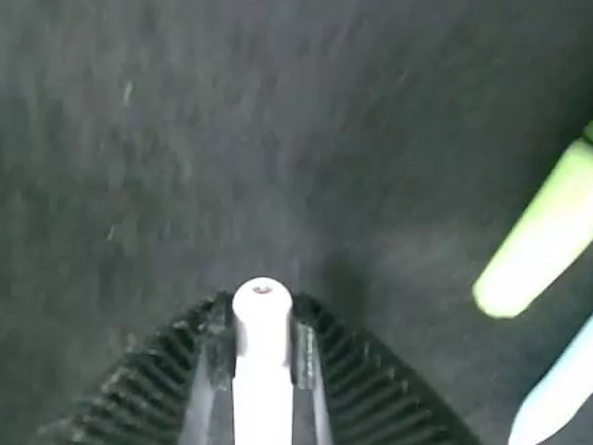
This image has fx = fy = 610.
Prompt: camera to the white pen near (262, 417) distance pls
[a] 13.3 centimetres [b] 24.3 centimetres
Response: [a]

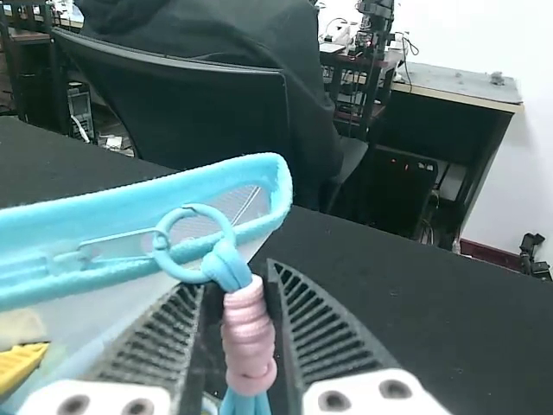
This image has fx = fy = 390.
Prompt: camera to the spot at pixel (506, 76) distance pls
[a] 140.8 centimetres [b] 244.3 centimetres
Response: [a]

